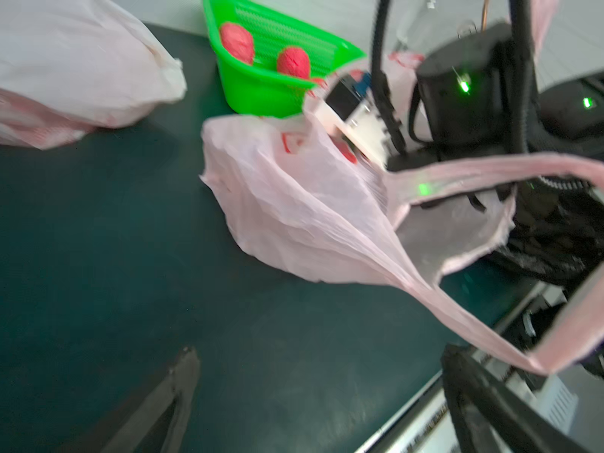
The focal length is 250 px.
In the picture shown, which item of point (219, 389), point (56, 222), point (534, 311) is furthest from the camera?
point (534, 311)

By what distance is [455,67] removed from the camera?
162 mm

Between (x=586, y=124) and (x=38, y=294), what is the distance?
42.6 cm

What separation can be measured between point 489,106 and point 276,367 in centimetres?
26.5

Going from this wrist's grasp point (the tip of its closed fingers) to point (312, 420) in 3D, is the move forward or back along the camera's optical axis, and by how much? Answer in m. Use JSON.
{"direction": "forward", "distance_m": 0.132}

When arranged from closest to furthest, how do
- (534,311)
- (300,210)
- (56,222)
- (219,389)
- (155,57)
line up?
1. (300,210)
2. (219,389)
3. (56,222)
4. (155,57)
5. (534,311)

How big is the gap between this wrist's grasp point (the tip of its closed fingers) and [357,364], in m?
0.202

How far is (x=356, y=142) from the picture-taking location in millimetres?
235

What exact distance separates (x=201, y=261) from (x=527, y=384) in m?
0.447

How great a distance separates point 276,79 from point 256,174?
0.246 meters

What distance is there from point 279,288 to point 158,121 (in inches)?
10.91

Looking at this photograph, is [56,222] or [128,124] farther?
[128,124]

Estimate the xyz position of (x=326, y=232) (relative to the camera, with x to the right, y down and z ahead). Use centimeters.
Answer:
(1.6, 0.4, 16.3)

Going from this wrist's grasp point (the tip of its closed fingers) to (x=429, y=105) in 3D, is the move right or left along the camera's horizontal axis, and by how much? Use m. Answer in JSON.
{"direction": "right", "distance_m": 0.091}

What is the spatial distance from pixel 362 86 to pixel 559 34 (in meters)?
0.645

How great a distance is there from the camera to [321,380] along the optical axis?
0.249 metres

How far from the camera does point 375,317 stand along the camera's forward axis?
0.308 metres

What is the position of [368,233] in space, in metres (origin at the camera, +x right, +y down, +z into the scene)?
(0.042, 0.004, 0.156)

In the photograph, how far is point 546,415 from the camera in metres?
0.309

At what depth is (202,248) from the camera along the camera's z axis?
0.930 feet

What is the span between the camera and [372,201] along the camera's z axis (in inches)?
6.34

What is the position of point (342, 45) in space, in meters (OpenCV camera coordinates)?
(0.097, -0.404, 0.588)

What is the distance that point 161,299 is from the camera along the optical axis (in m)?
0.243

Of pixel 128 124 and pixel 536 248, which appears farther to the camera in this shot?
pixel 536 248

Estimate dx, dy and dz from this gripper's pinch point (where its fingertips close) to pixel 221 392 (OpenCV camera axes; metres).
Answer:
(-0.073, 0.081, 0.123)

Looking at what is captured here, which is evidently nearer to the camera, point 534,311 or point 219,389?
point 219,389

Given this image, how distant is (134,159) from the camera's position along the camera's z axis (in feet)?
1.044
